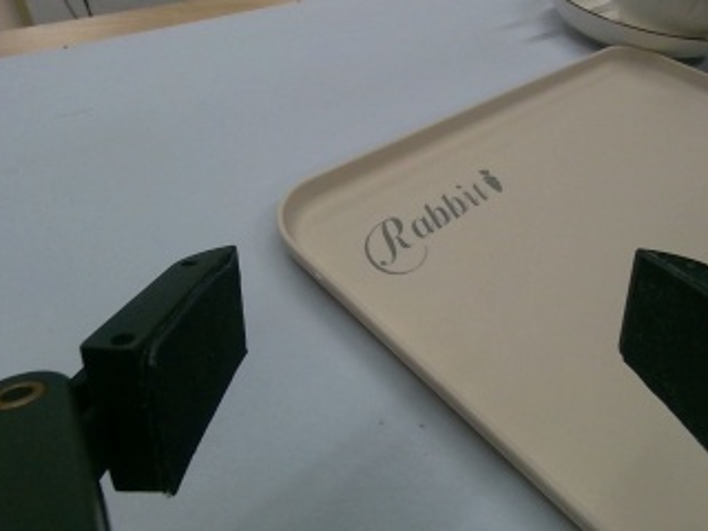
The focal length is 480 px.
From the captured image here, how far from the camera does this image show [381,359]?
186mm

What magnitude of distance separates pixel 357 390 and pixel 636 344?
10.5 centimetres

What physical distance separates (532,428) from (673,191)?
19.3cm

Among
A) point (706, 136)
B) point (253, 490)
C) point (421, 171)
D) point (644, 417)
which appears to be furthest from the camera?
point (706, 136)

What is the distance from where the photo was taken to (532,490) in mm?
154

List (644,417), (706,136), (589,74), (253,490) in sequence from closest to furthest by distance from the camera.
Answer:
(253,490) < (644,417) < (706,136) < (589,74)

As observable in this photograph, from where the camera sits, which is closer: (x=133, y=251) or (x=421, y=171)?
(x=133, y=251)

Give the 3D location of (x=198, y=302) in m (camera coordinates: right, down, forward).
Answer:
(-0.026, 0.006, 0.083)

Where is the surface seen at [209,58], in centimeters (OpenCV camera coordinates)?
(-10.3, -14.8, 34.9)

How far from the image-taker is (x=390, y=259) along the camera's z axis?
0.220 metres

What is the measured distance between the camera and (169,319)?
0.248 feet

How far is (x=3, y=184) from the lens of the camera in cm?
24.5

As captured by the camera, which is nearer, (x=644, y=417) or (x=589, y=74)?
(x=644, y=417)

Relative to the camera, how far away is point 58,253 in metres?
0.216

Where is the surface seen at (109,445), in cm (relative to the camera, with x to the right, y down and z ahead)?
(-3.5, 2.6, 7.1)

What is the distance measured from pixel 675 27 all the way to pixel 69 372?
481 millimetres

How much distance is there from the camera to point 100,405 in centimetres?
7.0

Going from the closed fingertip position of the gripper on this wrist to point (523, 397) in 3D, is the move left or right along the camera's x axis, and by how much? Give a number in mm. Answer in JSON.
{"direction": "right", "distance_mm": 47}

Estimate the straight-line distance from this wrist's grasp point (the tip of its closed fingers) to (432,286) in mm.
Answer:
99

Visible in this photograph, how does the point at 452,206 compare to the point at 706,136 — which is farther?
the point at 706,136

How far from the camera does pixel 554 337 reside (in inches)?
7.70

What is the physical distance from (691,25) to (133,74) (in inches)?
16.97

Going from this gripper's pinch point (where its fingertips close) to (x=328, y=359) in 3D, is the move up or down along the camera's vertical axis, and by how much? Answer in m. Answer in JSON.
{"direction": "down", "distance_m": 0.029}

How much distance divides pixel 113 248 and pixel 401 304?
13.0 cm

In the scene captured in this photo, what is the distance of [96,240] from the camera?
0.731ft

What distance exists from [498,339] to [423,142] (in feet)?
0.441

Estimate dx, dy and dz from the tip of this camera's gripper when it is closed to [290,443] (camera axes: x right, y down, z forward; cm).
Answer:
(-3.8, 5.2, 5.0)
